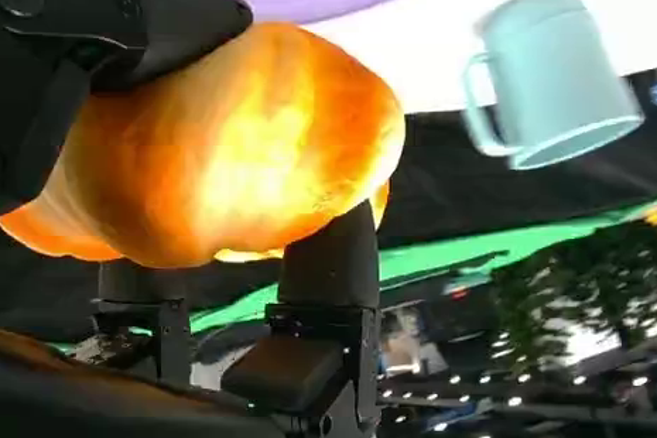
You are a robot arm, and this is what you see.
Estimate how far from the lens the mug is. Report lengths in cm.
Answer: about 33.1 cm
I'm curious how wide the mug is. Report lengths in cm.
Answer: about 9.3 cm
